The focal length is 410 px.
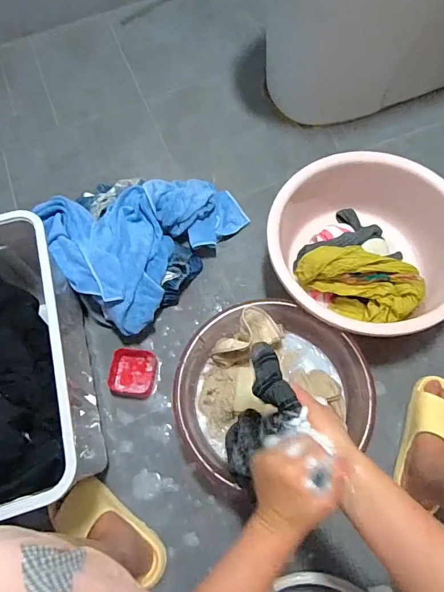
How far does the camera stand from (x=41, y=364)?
0.636 metres

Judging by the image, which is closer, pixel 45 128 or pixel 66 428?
pixel 66 428

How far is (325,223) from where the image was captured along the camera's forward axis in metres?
0.928

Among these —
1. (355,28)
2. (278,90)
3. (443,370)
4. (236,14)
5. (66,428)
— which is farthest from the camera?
(236,14)

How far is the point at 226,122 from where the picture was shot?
1056 millimetres

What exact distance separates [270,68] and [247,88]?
8.5cm

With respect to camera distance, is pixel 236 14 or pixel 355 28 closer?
pixel 355 28

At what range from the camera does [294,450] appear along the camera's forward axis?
411mm

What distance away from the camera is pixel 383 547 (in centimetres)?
38.1

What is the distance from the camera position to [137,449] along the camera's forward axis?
789 millimetres

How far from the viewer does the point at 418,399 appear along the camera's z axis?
0.766 meters

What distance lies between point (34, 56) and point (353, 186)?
959 millimetres

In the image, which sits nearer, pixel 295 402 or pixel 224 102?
pixel 295 402

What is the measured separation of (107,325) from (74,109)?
0.623 metres

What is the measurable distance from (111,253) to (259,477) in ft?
1.718

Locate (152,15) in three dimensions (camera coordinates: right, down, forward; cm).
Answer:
(-20.3, -81.9, 120.0)

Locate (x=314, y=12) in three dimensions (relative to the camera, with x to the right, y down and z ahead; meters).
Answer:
(0.214, -0.658, 0.954)

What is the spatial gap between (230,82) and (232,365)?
785mm

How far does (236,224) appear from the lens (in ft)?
3.128

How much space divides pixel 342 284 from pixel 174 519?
1.793ft

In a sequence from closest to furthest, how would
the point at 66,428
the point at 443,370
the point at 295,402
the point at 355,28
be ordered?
the point at 295,402
the point at 66,428
the point at 443,370
the point at 355,28

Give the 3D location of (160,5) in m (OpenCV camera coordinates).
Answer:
(-0.182, -0.855, 1.209)

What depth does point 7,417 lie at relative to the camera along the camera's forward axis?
572 mm
